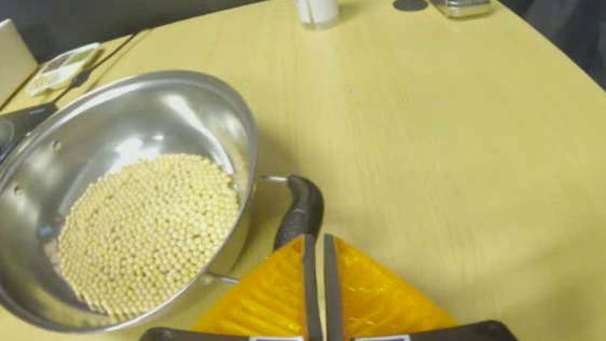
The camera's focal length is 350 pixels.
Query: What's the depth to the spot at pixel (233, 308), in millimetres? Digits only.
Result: 102
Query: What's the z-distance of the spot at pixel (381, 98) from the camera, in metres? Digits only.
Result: 0.326
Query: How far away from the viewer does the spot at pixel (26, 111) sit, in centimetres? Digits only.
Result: 38.9
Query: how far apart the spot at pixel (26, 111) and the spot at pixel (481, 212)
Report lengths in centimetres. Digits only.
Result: 57.4
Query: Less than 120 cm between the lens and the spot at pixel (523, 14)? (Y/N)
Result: Y.
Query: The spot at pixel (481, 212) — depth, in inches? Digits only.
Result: 8.8
